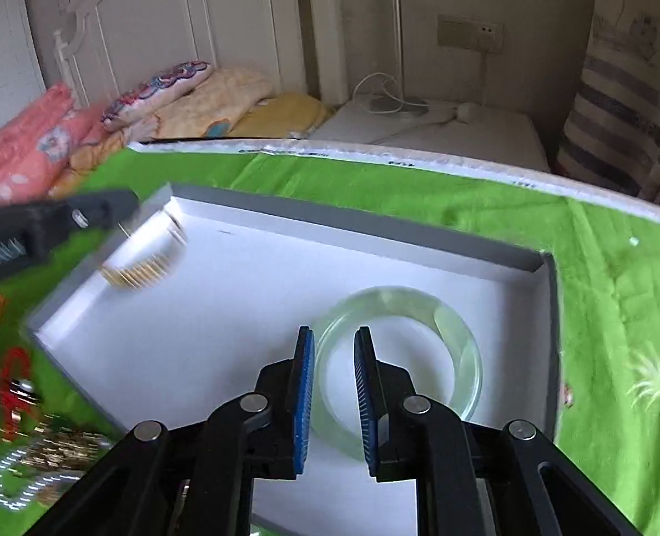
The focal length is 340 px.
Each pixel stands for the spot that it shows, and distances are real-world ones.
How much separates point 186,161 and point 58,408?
297 millimetres

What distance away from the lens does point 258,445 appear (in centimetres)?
6.8

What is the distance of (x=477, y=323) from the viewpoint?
175 millimetres

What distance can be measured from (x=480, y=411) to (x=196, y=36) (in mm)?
1241

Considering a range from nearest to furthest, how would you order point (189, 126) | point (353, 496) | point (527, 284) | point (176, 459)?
point (176, 459) < point (353, 496) < point (527, 284) < point (189, 126)

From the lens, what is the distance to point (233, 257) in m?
0.230

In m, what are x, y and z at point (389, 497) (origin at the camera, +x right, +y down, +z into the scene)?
(0.025, 0.097, 0.119)

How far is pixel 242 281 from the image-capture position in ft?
0.703

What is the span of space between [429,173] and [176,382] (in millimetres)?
257

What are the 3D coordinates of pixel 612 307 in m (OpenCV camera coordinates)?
(0.186, 0.028, 0.168)

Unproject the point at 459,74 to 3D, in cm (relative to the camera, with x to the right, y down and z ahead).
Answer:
(34.7, -51.7, 76.4)

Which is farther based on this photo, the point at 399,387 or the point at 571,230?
the point at 571,230

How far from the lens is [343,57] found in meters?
0.829

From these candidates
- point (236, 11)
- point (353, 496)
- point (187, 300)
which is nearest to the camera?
point (353, 496)

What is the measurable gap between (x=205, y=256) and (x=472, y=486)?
22.2 cm

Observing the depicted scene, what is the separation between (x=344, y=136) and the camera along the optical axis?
69.7cm

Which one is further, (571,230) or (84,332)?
(571,230)

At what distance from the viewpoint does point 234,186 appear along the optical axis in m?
0.305

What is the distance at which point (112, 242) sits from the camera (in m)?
0.222

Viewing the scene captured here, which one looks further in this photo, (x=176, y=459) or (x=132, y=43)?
(x=132, y=43)

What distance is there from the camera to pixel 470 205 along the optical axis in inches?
10.00

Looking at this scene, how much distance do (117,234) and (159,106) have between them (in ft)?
2.389

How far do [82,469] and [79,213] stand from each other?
13.0cm
